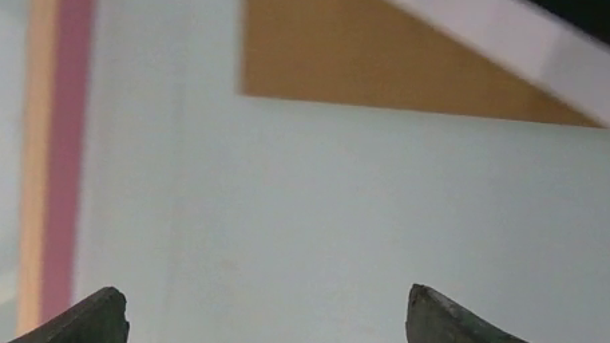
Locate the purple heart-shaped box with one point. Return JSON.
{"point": null}

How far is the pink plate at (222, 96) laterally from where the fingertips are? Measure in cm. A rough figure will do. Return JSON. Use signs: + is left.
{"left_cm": null}

